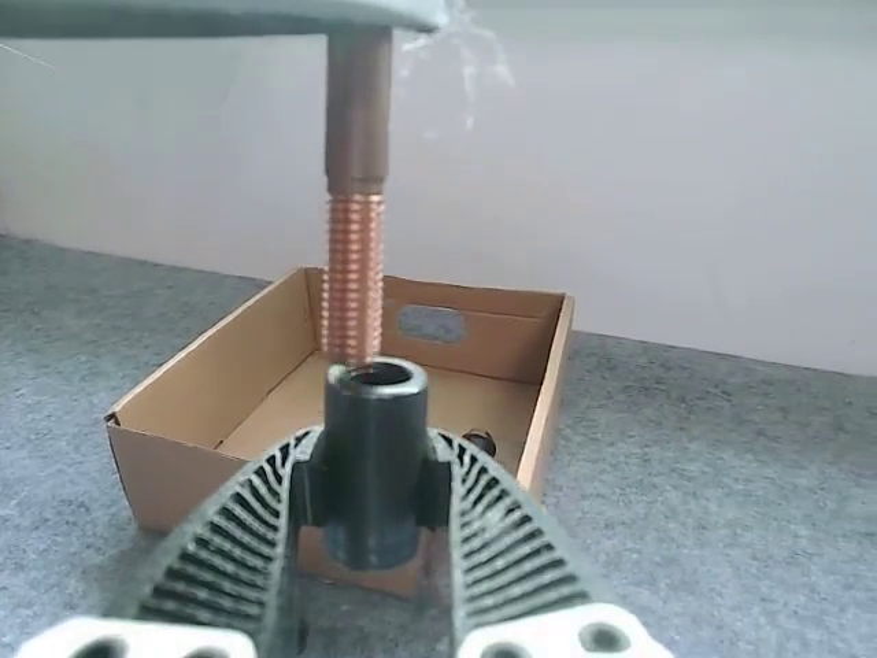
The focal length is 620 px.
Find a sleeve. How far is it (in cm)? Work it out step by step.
Location: (373, 410)
Edge pixels: (313, 459), (421, 466)
Size in the image = sqrt((421 - 313)**2 + (466 - 459)**2) = 108 px
Real size ~ 2.0 cm
Depth = focal length * real size / size in the image = 620 * 2.0 / 108 = 11.5 cm
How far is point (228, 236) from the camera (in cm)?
55.5
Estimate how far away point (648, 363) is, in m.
0.43
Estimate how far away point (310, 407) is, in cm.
38.7
